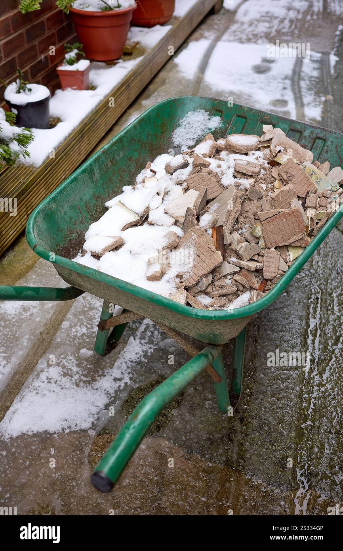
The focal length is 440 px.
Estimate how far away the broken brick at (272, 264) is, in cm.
186.0
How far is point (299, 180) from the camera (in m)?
2.15
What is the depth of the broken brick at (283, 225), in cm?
193.3
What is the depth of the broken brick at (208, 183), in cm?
210.0
